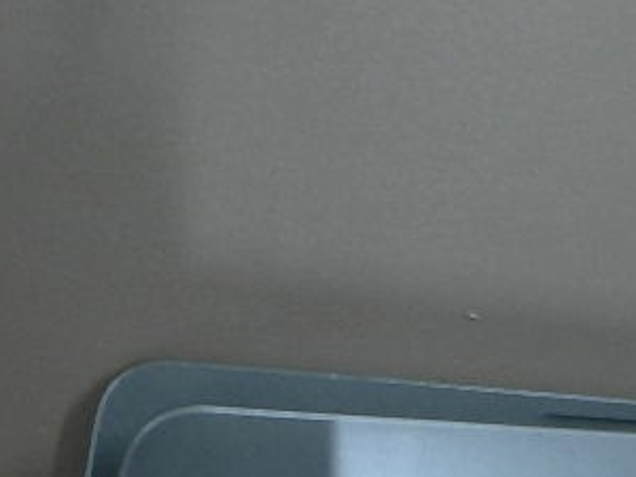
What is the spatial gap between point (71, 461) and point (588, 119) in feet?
0.40

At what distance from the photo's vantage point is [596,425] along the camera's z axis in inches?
8.03

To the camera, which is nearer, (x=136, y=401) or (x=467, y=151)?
(x=136, y=401)

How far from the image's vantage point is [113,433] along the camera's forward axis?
17.0 centimetres

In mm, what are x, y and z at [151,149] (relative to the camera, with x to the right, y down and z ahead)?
(-29, -16, 175)

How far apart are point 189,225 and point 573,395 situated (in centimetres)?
8.6

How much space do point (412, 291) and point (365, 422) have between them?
2.7 centimetres

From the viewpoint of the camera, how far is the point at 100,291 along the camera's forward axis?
0.568ft

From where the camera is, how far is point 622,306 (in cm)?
21.2

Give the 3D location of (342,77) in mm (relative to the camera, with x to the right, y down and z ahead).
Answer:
(5, -31, 187)

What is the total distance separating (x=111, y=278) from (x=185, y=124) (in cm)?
3.0

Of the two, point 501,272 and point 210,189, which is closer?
point 210,189

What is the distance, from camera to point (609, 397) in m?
0.21

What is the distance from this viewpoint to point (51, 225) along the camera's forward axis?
0.557 ft

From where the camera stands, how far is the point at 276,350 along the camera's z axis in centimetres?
18.5

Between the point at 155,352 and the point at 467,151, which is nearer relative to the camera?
the point at 155,352

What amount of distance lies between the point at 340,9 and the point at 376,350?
2.60 inches

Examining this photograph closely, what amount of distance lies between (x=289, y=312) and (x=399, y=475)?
37mm

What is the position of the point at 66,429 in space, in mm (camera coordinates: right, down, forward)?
(-42, 32, 172)

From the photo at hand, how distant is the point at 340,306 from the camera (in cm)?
18.9

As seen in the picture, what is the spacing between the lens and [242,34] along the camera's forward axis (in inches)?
7.07
